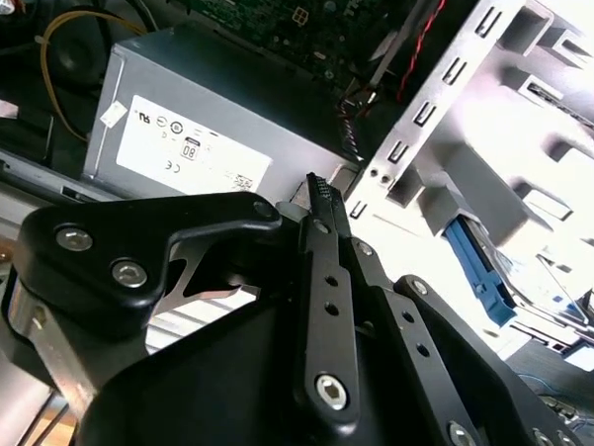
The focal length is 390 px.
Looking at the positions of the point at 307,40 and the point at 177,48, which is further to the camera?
the point at 307,40

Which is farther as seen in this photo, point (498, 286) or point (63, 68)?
point (63, 68)

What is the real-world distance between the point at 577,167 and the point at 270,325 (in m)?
0.392

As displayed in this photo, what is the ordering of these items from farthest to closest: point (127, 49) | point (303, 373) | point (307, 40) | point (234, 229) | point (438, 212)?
1. point (438, 212)
2. point (307, 40)
3. point (127, 49)
4. point (234, 229)
5. point (303, 373)

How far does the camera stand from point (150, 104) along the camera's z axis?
199mm

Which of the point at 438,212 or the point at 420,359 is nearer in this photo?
the point at 420,359

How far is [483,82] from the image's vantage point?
332 millimetres

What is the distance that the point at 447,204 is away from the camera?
0.370 meters

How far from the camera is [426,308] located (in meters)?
0.108

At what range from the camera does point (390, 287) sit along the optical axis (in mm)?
111

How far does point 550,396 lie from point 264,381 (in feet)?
7.276

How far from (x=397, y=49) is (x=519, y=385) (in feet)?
0.497

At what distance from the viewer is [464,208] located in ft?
1.167

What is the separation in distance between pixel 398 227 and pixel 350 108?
0.527 ft

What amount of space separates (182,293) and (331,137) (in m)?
0.155

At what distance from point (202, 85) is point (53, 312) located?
0.500ft

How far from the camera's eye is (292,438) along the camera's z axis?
0.061 m

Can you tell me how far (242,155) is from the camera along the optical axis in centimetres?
21.3

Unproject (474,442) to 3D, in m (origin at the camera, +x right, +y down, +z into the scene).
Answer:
(0.030, 0.037, 0.066)

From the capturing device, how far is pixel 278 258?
0.113 m

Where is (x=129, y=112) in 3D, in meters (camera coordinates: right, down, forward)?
(-0.087, -0.058, 0.202)

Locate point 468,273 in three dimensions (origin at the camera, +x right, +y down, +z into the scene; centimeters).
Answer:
(13.7, 4.0, 31.2)

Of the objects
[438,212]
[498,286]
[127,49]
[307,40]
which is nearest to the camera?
[127,49]
